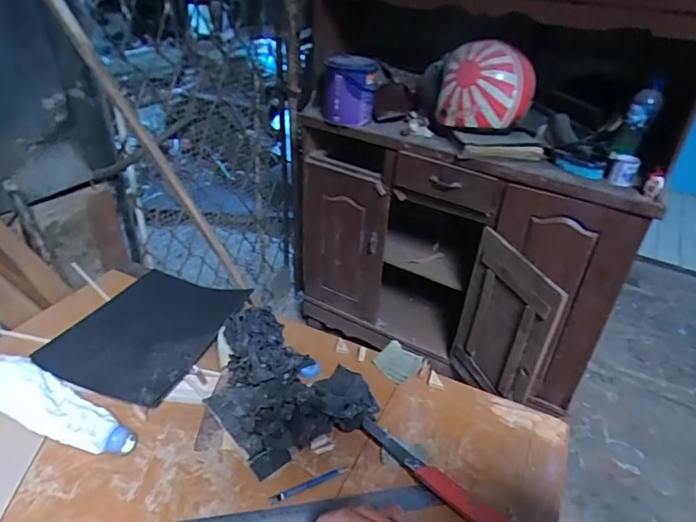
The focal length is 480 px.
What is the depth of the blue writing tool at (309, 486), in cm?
58.9
